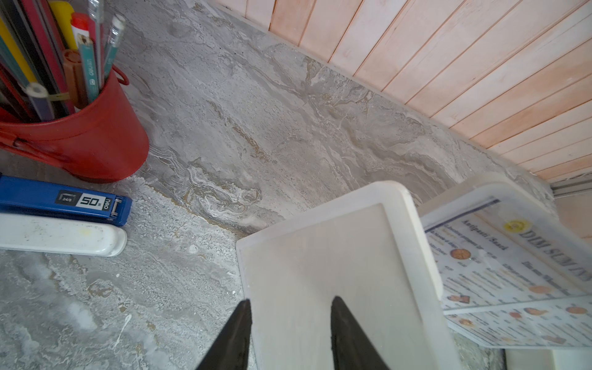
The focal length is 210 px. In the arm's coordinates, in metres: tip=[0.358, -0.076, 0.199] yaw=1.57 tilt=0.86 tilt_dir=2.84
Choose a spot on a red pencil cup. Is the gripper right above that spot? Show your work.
Red pencil cup: at (93, 143)
Going straight down, the gripper lands at: (245, 283)
Error right in the picture ≈ -0.146 m
Error up in the picture ≈ 0.113 m
Picture right, in the arm's axes = (cos(yaw), sin(yaw)) = (cos(1.57), sin(1.57)) = (0.001, 1.000)
Picture up, in the arm's axes = (-sin(yaw), cos(yaw)) = (-1.000, 0.001)
Move = error right * picture right + error up * picture up = -0.146 * (0.001, 1.000) + 0.113 * (-1.000, 0.001) = (-0.113, -0.146) m
New position = tip + move = (0.358, -0.076) + (-0.113, -0.146) = (0.245, -0.222) m
Distance to move = sqrt((-0.113)^2 + (-0.146)^2) = 0.185 m
Lined up (within 0.02 m)? 0.185 >= 0.02, so no
